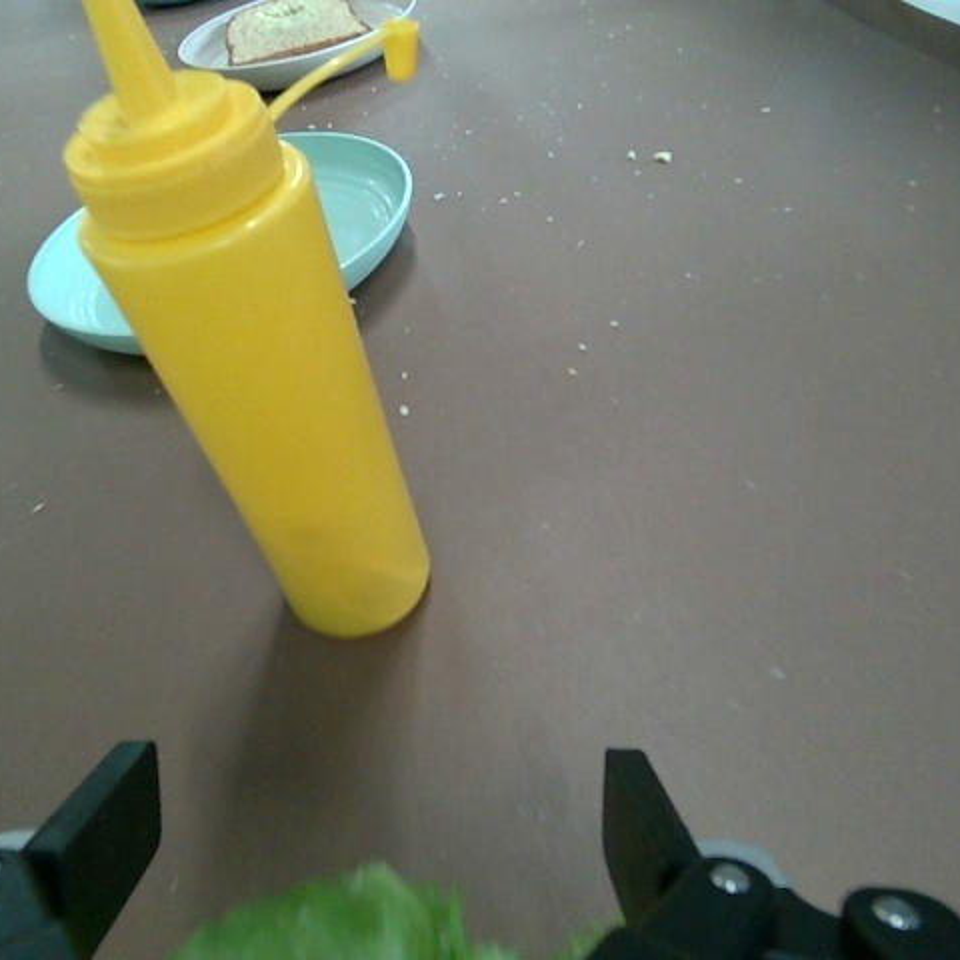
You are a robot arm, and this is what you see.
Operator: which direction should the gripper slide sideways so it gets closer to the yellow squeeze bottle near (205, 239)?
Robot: left
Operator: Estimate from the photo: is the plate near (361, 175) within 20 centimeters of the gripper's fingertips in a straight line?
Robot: no
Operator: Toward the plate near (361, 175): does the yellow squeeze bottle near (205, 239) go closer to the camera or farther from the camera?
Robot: farther
